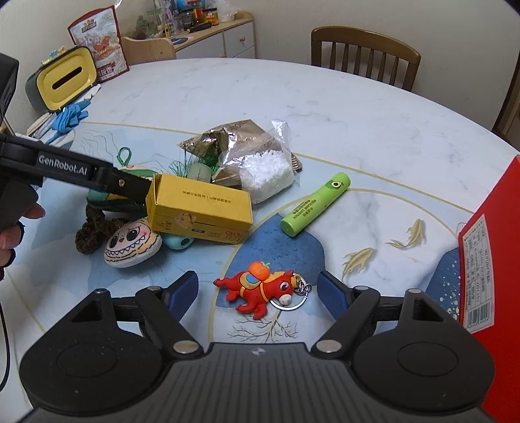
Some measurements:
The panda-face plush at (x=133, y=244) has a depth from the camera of 16.0 centimeters.
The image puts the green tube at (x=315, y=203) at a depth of 19.7 centimeters.
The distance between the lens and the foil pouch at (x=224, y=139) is 21.0 centimeters.
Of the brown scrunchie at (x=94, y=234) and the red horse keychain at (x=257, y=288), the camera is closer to the red horse keychain.
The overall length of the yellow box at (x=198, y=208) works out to 8.0 centimeters.
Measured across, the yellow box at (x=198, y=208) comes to 4.2 centimeters.
